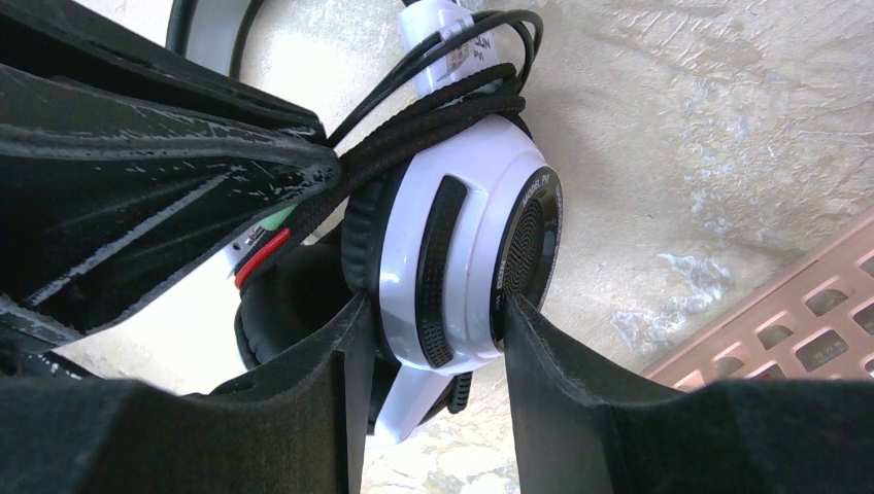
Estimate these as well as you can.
- how far ahead along the gripper direction is the round padded earcup seen at (299, 293)
I need it in inches.
= 0.5
- How far is the round padded earcup seen at (299, 293) displaced sideways from the gripper fingers (inches)? Positive means left.
= 2.1
- How far are the gripper fingertips from the headphones seen at (441, 244) (inches)?
= 1.1
